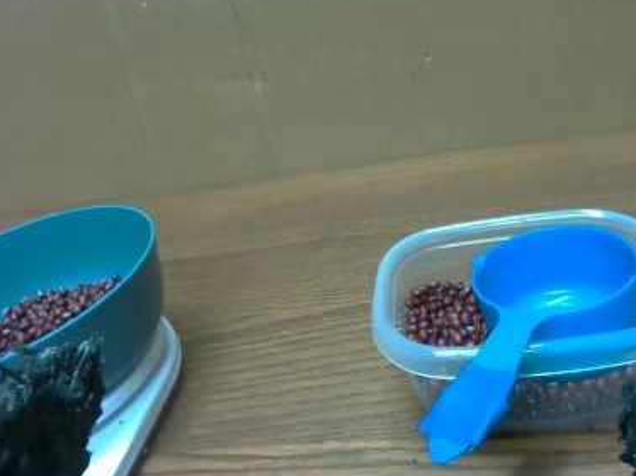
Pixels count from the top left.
Find the distance between the small blue scoop and the camera.
about 13.2 inches

Relative to my fingertips, how far to the side is the small blue scoop?
right 4.4 inches

Straight-line distance, gripper fingertips to the round glossy blue bowl at (89, 243)?
about 14.6 inches

